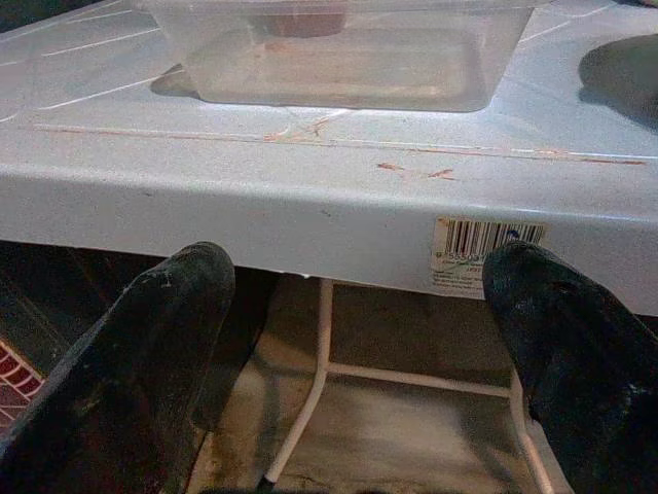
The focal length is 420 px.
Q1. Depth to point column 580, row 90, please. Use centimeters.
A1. The camera is 19.5 centimeters from point column 580, row 90.

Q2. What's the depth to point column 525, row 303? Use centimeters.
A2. Close to 8.2 centimeters.

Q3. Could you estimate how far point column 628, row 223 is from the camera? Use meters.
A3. Close to 0.124 meters.

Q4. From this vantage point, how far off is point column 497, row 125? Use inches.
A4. Its depth is about 6.9 inches.

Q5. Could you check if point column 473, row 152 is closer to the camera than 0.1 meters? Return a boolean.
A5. false

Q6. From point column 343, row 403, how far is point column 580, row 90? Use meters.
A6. My estimate is 0.825 meters.

